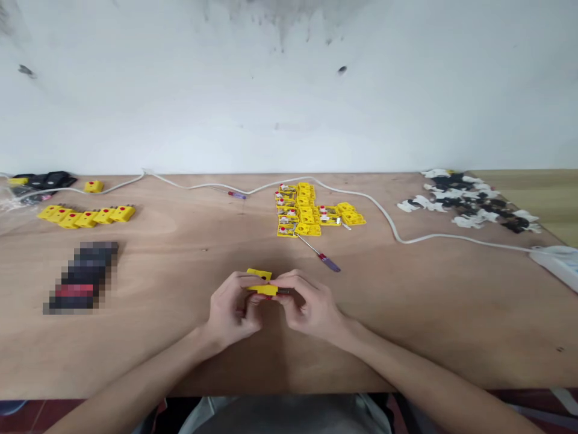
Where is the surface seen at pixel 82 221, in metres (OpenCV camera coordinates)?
(-0.491, 0.014, 0.378)

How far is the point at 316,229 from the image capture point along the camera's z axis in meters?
0.458

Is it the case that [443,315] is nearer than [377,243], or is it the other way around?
[443,315]

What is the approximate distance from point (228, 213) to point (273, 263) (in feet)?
0.636

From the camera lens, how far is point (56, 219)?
37.1 cm

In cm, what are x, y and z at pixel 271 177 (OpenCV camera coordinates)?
(-5.6, -15.7, 57.8)

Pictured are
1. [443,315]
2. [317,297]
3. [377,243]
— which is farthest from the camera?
[377,243]

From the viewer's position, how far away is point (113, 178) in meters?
0.496

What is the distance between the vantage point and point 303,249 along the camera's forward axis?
0.425 metres

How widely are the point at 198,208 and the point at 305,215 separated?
269mm

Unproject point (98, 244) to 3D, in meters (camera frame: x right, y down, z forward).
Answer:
(-0.405, 0.077, 0.343)

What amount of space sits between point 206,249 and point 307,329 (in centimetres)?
26.2

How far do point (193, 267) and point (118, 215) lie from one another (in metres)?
0.261

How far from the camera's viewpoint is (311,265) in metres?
0.401

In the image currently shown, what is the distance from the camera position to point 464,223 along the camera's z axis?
54.3 centimetres

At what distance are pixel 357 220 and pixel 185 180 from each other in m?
0.492

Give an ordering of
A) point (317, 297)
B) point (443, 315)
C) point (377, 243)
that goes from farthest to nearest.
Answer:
1. point (377, 243)
2. point (443, 315)
3. point (317, 297)

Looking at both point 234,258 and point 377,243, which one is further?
point 377,243

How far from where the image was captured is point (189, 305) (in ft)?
1.051

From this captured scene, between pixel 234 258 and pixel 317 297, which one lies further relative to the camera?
pixel 234 258

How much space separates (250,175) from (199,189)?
16.6 centimetres

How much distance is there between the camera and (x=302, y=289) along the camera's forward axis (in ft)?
0.845

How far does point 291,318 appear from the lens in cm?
26.2
